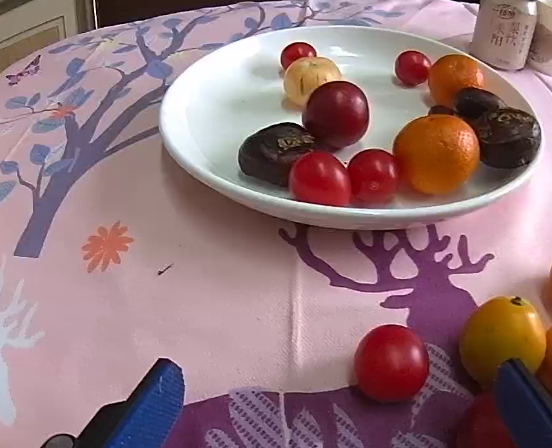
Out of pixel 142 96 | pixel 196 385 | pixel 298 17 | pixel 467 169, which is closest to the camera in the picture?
pixel 196 385

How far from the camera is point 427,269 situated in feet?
0.604

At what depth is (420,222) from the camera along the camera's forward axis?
0.169 metres

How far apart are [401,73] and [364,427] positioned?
0.882ft

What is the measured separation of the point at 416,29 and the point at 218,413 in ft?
1.503

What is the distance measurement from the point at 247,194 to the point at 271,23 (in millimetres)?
332

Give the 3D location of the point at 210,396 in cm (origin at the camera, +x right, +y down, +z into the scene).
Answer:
(-2.9, 7.0, 15.1)

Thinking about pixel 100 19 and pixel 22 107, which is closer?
pixel 22 107

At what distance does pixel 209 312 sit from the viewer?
6.95 inches

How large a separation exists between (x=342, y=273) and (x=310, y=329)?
0.034m

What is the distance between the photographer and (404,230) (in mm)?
201

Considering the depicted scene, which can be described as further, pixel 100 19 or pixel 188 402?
pixel 100 19

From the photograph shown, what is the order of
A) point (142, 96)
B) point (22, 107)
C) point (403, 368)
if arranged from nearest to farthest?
1. point (403, 368)
2. point (142, 96)
3. point (22, 107)

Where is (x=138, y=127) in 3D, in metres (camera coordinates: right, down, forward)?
(-0.108, -0.075, 0.289)

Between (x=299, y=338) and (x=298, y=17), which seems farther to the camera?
(x=298, y=17)

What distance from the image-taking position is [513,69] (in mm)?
353

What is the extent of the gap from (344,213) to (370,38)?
244 mm

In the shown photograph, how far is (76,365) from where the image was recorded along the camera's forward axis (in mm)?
162

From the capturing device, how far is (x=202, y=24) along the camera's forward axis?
1.435 ft

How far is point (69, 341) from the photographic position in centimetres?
17.0

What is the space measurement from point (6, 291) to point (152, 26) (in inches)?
15.36

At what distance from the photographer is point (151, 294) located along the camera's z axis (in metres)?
0.185

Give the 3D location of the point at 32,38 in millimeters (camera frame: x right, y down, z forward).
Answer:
(-716, -534, 890)
